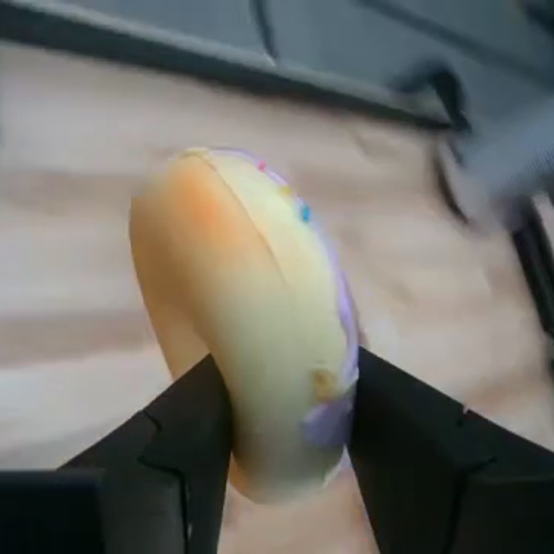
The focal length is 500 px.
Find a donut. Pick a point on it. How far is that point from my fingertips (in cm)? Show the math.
Where the fingertips would meet: pixel (290, 369), depth ≈ 11.0 cm
Donut: pixel (250, 314), depth ≈ 8.4 cm
Forward = object depth - fingertip depth = 8.4 - 11.0 = -2.6 cm
Right of the fingertips ≈ -0.9 cm
Down from the fingertips ≈ -1.4 cm
Straight-line distance = sqrt(forward^2 + right^2 + down^2) = sqrt((-2.6)^2 + (-0.9)^2 + (-1.4)^2) = 3.1 cm
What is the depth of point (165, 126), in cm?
40.8
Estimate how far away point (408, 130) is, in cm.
63.8
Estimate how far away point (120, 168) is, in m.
0.37
